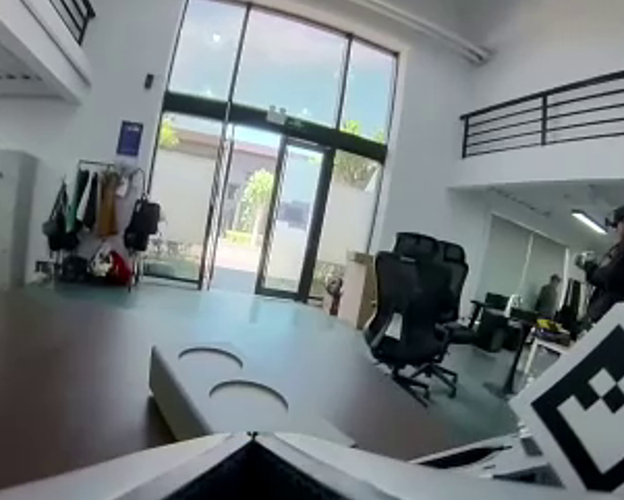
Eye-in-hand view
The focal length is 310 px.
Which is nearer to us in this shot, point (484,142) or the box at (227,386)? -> The box at (227,386)
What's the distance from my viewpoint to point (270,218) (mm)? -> 4855 millimeters
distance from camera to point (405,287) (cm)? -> 206.4 centimeters
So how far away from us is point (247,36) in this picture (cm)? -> 439.5 centimeters
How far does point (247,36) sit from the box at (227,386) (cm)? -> 545.2 centimeters
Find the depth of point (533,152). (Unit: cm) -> 420.5 centimeters
